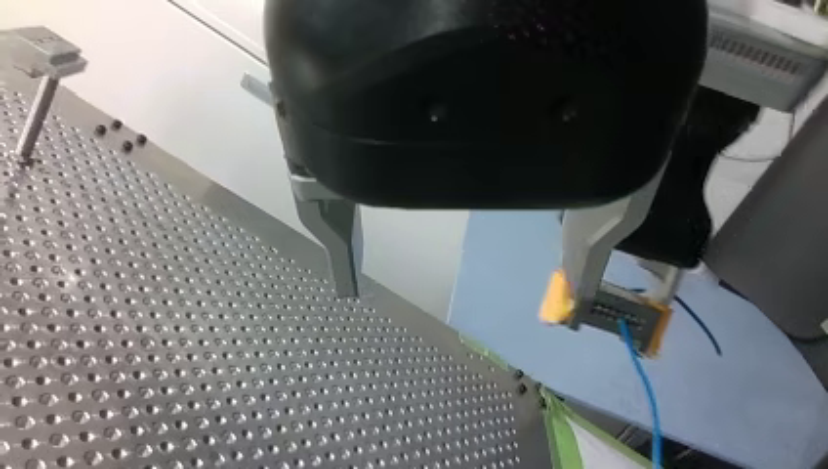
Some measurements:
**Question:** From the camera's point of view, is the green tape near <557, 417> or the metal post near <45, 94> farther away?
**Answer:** the green tape

